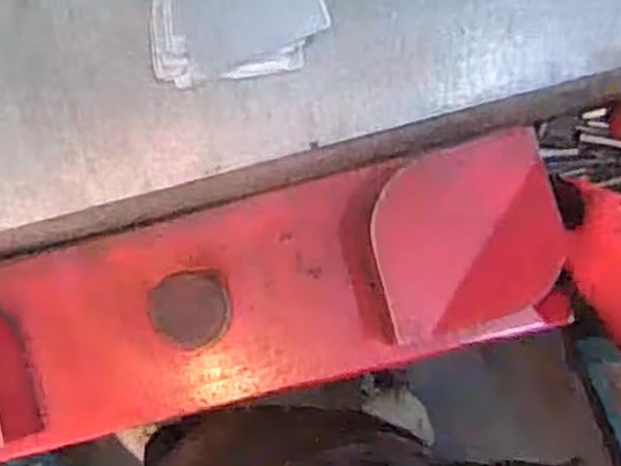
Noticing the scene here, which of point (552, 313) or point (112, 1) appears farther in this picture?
point (552, 313)

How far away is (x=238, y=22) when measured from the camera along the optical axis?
559mm

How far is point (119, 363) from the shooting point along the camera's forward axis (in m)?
0.666

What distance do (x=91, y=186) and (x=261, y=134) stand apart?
4.74 inches

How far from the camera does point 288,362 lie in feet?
2.177

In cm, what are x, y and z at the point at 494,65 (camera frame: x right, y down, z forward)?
(11.5, -10.5, 58.3)

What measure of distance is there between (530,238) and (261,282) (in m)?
0.202

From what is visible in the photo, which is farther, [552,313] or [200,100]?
[552,313]

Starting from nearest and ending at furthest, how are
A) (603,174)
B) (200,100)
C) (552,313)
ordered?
1. (200,100)
2. (552,313)
3. (603,174)

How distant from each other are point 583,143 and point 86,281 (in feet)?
1.550

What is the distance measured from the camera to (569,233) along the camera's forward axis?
586 mm

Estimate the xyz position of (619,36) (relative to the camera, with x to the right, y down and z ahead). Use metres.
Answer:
(0.191, -0.121, 0.585)

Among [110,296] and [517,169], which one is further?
[110,296]

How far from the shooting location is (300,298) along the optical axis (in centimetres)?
67.5

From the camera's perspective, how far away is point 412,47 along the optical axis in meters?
0.588

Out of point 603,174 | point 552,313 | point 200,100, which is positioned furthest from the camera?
point 603,174

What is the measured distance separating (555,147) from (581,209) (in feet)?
0.816

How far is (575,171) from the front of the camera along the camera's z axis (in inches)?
33.10

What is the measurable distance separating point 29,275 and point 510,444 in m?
0.955

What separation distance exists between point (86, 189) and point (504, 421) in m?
0.985

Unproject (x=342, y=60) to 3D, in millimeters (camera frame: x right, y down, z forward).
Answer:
(19, -111, 584)

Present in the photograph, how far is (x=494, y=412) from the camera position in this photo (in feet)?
4.591

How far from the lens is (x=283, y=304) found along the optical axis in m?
0.674
